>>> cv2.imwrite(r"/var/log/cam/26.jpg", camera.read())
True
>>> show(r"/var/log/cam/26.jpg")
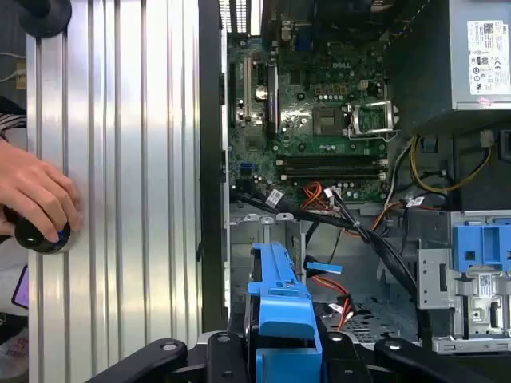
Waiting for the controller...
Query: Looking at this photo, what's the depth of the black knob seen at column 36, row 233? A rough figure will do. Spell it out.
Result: sixteen inches
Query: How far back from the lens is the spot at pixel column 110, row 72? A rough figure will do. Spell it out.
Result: nineteen inches
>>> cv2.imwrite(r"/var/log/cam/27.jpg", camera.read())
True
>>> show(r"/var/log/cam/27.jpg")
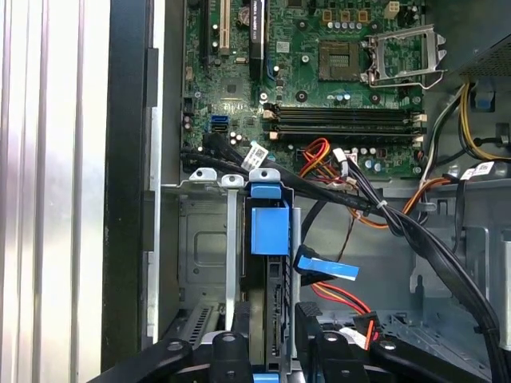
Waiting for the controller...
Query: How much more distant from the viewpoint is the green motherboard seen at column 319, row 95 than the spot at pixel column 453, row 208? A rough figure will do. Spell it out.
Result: two inches
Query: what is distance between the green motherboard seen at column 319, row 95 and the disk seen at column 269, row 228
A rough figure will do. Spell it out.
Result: eight inches
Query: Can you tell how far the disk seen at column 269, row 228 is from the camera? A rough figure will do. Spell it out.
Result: seven inches
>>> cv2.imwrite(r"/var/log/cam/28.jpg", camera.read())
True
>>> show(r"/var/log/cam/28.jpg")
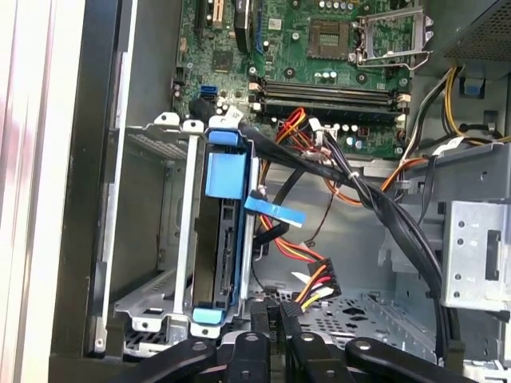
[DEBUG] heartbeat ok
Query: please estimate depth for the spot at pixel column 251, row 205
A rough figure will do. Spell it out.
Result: seven inches
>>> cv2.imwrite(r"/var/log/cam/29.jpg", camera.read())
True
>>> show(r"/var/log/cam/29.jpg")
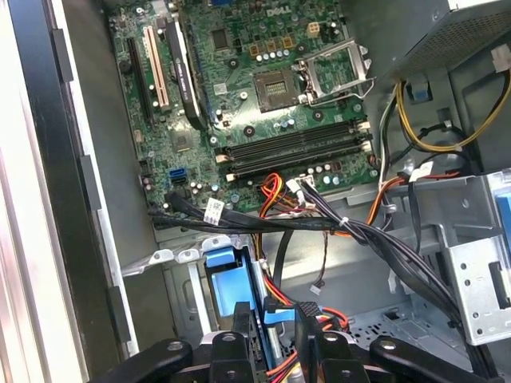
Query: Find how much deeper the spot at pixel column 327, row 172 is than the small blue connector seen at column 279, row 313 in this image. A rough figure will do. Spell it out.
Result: six inches
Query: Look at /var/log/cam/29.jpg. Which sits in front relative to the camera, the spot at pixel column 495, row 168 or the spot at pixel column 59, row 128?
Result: the spot at pixel column 59, row 128
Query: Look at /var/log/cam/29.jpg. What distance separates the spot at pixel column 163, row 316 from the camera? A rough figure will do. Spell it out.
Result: twelve inches
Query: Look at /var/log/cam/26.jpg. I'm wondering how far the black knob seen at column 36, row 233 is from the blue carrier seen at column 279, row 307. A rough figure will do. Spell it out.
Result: seventeen inches
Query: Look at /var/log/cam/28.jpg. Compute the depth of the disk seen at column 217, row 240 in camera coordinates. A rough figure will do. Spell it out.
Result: eight inches
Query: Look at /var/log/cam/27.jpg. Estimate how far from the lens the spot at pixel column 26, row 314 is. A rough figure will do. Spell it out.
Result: thirteen inches
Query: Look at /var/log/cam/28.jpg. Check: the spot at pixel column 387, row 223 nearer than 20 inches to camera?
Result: yes
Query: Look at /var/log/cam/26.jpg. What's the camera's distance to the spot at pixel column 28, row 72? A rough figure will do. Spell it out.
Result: nineteen inches
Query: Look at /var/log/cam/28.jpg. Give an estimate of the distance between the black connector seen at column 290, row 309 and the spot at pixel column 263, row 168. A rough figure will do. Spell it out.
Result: six inches
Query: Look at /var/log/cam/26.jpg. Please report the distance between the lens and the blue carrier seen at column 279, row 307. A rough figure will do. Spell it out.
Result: four inches
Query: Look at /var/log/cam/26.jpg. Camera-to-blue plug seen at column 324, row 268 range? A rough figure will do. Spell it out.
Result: twelve inches
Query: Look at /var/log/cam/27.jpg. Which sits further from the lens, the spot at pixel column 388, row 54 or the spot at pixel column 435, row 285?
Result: the spot at pixel column 388, row 54
